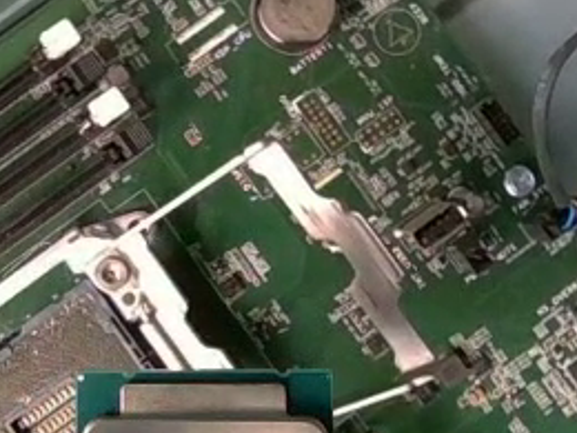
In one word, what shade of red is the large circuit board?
Green
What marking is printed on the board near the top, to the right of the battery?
A pale circle with a triangle-like symbol inside it is printed there.
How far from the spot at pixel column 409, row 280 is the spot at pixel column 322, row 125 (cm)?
around 4.6 cm
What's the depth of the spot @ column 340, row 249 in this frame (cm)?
around 23.5 cm
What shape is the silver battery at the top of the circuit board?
It is round, like a coin.
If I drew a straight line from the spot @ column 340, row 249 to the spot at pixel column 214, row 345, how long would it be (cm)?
around 4.1 cm
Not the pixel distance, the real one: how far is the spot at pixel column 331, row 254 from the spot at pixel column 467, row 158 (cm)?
around 4.3 cm
